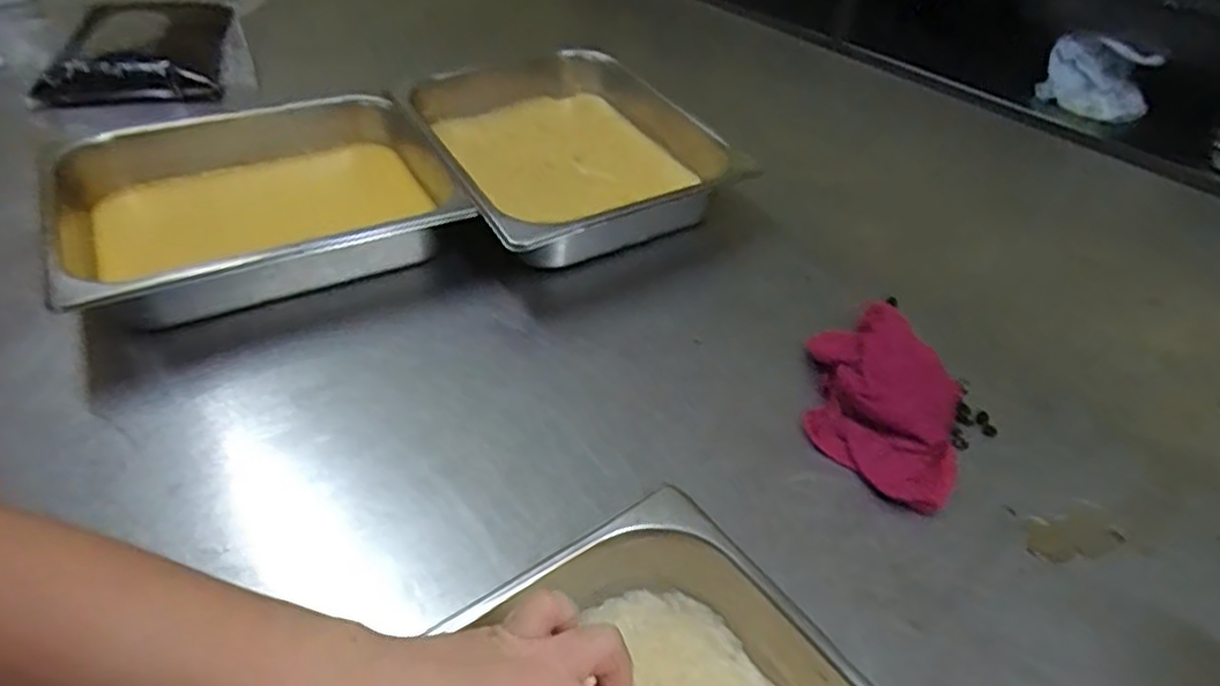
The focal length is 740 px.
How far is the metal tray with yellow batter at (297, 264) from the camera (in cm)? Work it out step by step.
Edge pixels: (44, 272), (475, 205)
Physical span ~ 38.3 cm
Span in pixels = sqrt((475 - 44)**2 + (272 - 205)**2) = 436 px
Distance = focal length * physical span / span in pixels = 740 * 38.3 / 436 = 65.0 cm
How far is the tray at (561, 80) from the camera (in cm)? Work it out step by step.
Edge pixels: (448, 166), (759, 168)
Physical span ~ 31.0 cm
Span in pixels = sqrt((759 - 448)**2 + (168 - 166)**2) = 311 px
Distance = focal length * physical span / span in pixels = 740 * 31.0 / 311 = 73.8 cm
